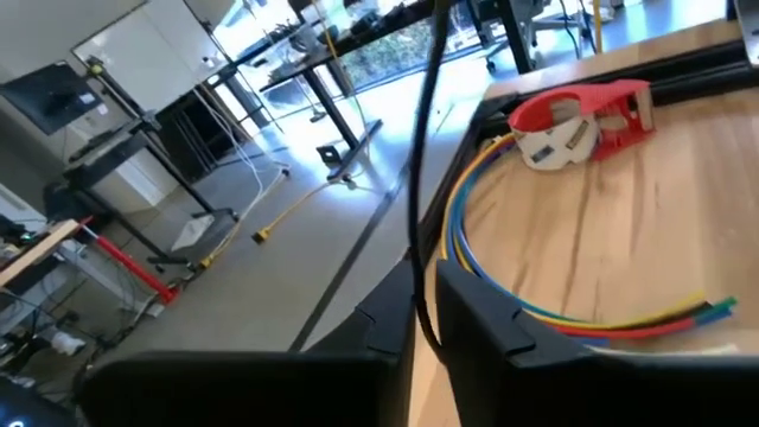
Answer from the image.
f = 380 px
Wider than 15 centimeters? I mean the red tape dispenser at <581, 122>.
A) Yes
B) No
B)
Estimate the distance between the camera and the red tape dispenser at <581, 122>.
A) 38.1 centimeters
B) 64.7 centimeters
A)
